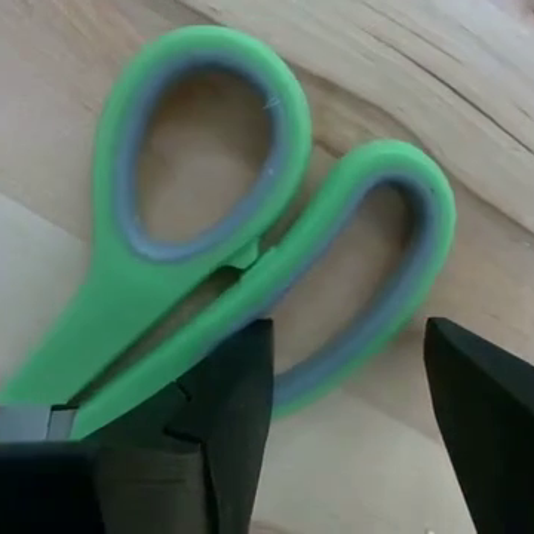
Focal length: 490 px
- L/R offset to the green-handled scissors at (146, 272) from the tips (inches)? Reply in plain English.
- Laterally, the green-handled scissors at (146, 272) lies away from the gripper tips by 1.8 in left.
